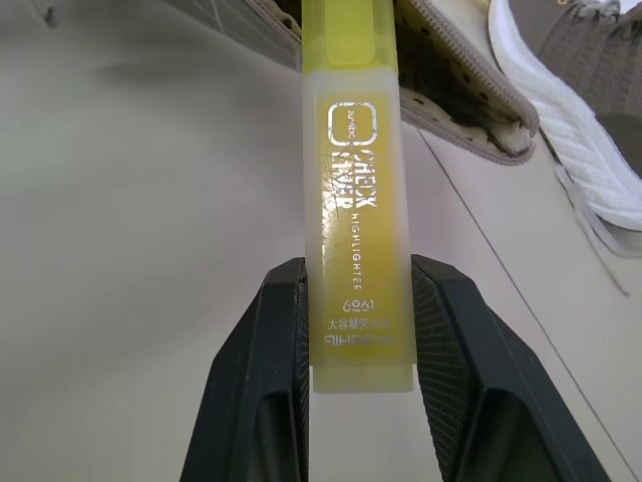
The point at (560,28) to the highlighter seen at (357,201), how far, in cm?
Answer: 33.7 cm
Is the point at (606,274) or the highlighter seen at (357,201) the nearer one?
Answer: The highlighter seen at (357,201)
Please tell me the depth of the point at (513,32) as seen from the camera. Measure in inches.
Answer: 13.3 in
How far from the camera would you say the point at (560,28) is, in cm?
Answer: 31.8 cm
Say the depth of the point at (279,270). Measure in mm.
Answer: 86 mm
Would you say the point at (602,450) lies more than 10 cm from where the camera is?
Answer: Yes
